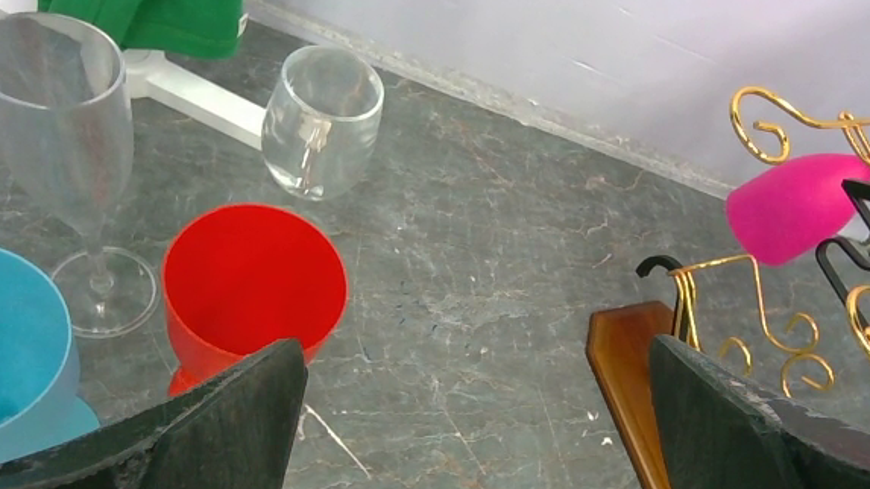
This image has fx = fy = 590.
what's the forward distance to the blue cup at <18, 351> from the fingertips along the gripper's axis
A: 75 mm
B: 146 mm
A
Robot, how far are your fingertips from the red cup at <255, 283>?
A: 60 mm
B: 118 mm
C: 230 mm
C
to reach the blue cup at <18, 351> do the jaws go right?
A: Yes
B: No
B
